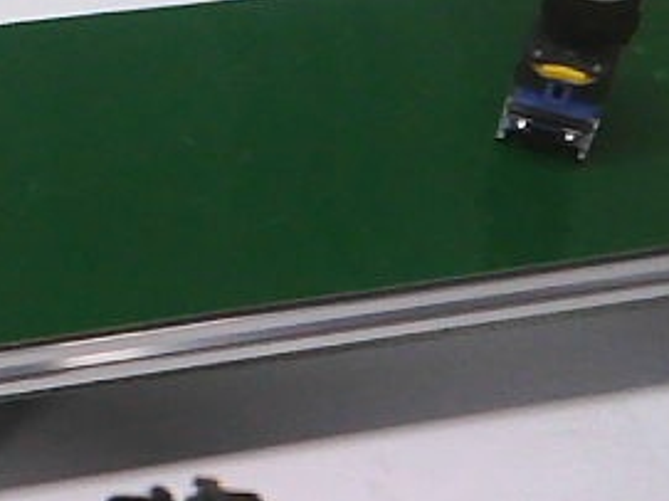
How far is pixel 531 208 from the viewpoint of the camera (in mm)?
391

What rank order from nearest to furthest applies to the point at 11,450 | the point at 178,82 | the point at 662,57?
the point at 11,450 < the point at 178,82 < the point at 662,57

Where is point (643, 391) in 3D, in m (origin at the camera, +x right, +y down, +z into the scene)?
(0.106, 0.049, 0.436)

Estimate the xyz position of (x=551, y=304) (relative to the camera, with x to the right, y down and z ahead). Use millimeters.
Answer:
(66, 17, 383)

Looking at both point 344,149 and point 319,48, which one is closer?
point 344,149

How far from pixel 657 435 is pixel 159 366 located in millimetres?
177

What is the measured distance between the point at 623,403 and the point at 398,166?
0.116 m

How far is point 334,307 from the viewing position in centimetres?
35.7

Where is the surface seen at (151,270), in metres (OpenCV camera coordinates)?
(-0.054, 0.006, 0.356)

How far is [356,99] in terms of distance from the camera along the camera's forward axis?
1.376 ft

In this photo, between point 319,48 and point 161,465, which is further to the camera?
point 319,48

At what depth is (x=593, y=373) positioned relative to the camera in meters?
0.439

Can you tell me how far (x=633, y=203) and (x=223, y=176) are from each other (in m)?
0.128

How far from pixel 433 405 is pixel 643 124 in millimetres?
117

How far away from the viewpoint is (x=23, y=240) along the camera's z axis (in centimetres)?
35.8

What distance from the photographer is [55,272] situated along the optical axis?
351mm

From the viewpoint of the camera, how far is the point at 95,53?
1.391 feet

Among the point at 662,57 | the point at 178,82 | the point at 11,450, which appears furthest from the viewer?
the point at 662,57

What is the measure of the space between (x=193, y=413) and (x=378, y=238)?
9.1 cm

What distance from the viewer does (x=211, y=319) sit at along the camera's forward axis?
1.137 feet

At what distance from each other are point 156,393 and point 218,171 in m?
0.082

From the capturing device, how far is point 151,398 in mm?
410
